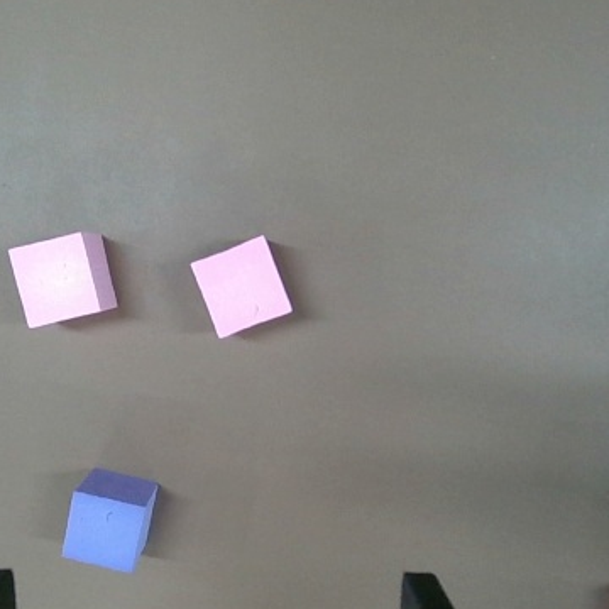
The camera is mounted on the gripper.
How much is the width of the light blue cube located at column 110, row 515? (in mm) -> 66
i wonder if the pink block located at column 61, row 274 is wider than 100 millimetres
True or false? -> false
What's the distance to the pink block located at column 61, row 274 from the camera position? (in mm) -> 507
